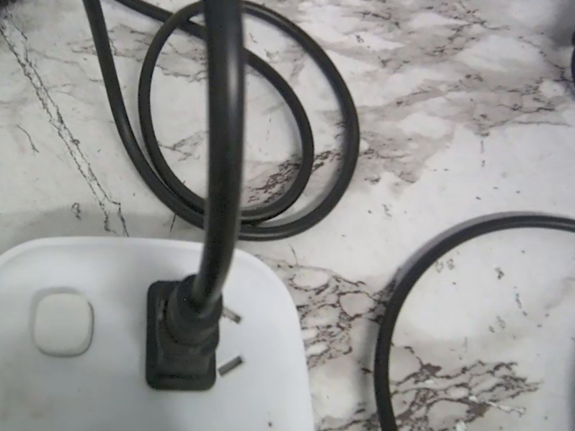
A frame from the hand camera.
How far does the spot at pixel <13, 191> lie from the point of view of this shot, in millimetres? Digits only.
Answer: 136
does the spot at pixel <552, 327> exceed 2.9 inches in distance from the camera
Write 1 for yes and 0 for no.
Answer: 1
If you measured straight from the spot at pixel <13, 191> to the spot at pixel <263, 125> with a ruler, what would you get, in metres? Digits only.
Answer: 0.095
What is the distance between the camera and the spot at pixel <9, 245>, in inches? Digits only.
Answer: 5.1
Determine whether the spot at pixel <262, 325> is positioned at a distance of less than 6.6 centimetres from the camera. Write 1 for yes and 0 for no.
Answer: 0
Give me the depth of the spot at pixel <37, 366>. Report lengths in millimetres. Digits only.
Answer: 91
